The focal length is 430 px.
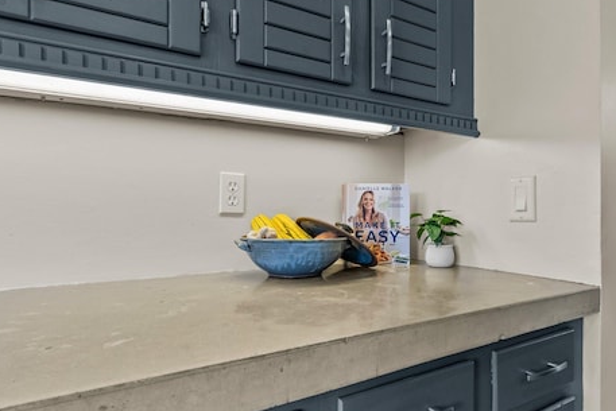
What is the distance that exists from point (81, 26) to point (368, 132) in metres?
0.89

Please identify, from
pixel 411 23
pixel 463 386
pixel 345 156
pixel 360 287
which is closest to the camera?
pixel 463 386

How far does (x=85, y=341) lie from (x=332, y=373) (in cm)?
33

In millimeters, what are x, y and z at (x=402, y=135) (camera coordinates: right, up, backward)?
(367, 269, -1647)

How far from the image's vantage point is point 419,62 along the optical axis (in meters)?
1.25

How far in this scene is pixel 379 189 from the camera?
141 centimetres

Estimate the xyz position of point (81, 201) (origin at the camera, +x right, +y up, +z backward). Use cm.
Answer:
(-53, 1, -106)

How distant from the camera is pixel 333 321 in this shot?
2.25ft

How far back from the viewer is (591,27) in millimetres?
1081

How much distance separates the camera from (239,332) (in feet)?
2.04

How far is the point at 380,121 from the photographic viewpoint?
3.89 feet

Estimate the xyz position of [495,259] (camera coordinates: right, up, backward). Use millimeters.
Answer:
(586, -169, -1293)

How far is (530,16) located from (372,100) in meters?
0.55

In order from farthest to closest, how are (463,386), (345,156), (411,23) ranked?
(345,156) → (411,23) → (463,386)

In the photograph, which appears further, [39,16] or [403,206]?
[403,206]

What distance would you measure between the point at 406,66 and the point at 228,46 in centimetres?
52

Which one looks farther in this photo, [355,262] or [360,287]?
[355,262]

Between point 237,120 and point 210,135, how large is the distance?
9 cm

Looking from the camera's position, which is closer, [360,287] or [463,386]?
[463,386]

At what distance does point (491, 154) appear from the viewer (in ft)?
4.36

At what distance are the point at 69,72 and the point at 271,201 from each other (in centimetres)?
65

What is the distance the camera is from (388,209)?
1.40 meters

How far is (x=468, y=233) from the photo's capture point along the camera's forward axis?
1.38 meters
